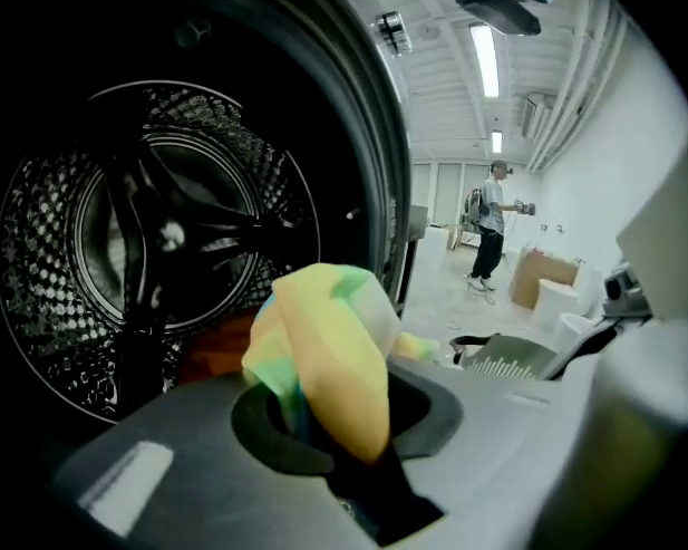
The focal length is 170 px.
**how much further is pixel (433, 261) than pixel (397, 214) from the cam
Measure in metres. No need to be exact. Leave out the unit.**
2.5

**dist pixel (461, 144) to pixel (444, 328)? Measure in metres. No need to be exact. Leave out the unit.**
4.4

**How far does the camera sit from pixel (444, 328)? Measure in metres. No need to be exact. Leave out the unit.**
1.2

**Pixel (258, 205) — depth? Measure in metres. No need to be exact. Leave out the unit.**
0.4

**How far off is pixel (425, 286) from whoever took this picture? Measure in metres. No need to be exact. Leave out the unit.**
1.9

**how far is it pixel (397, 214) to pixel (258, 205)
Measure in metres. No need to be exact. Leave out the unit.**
0.4

